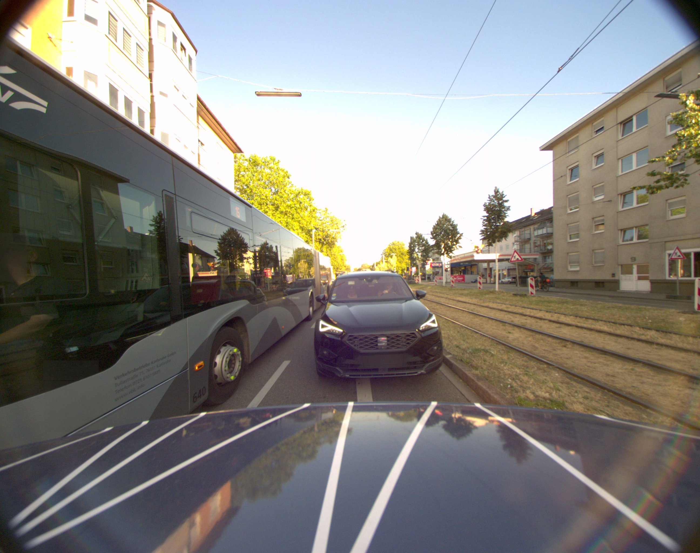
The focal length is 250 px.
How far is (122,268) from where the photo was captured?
1858 mm

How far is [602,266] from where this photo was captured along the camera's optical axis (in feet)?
65.7

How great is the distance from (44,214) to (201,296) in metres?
1.77

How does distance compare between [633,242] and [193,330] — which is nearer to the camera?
[193,330]

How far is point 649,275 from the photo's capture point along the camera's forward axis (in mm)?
16962

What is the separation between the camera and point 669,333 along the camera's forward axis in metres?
6.37

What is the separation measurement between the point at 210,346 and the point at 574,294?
82.4ft

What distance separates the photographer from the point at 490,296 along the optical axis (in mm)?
16858

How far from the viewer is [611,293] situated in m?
18.1

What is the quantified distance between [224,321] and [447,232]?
26.9m

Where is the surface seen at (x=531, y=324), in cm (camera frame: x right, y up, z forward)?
(572, -143, 780)

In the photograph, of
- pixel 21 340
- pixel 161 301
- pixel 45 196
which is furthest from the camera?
pixel 161 301

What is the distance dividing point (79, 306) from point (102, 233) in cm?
52

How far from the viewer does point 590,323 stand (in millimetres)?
7793

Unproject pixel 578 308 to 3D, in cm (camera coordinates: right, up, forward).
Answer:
(975, -126, 1056)

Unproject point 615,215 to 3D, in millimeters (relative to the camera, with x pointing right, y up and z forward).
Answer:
(20489, 4937, 19047)

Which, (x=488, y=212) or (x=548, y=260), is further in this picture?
(x=548, y=260)

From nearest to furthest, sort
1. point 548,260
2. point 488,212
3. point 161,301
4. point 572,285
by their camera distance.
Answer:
point 161,301 < point 488,212 < point 572,285 < point 548,260

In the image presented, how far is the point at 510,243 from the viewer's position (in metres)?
55.8

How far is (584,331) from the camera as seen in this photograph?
6815mm

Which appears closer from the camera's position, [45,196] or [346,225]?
[45,196]

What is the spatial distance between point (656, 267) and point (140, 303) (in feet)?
87.2

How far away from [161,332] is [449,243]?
1107 inches
